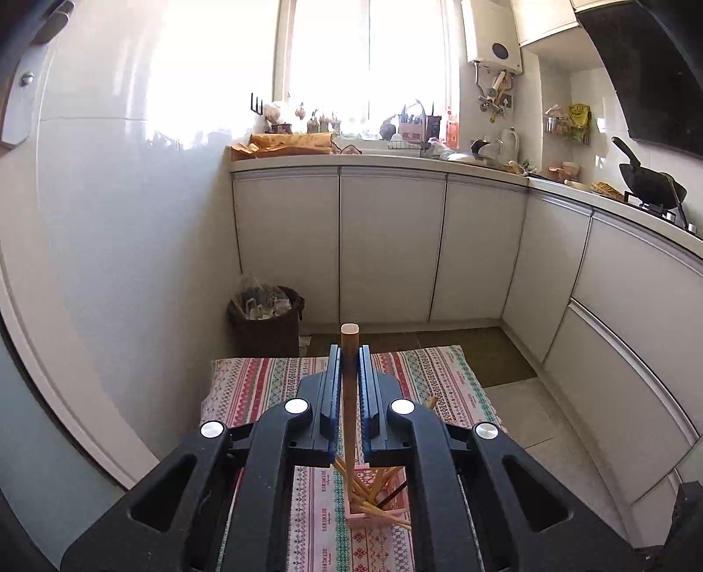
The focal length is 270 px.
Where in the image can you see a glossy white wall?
(110, 220)

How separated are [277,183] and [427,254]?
63.1 cm

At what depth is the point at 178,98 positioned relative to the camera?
0.435m

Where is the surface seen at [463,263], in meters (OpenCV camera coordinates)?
(0.469, -0.102, 1.063)

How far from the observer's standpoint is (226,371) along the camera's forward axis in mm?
548

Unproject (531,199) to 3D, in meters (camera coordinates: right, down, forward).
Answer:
(0.758, -0.369, 0.914)

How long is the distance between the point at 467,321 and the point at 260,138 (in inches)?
50.05

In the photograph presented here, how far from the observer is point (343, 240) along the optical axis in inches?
39.27

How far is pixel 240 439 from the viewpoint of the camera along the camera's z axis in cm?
7.0

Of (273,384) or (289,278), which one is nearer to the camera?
(273,384)

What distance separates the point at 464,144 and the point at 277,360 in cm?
147.1

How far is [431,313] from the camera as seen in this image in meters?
1.165

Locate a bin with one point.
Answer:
(266, 317)

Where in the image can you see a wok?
(650,185)

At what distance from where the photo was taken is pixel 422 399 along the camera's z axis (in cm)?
51.2

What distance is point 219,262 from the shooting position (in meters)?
0.811

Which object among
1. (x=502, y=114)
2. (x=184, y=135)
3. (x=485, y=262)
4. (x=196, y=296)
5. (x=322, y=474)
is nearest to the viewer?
(x=322, y=474)

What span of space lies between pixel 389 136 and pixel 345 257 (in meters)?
0.802

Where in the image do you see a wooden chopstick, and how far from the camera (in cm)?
(349, 396), 12.2 cm

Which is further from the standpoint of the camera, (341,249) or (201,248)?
(341,249)

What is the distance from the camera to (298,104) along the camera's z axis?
1.273m

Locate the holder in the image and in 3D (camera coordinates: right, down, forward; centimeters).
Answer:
[378,497], at (3.6, 27.6, 27.6)
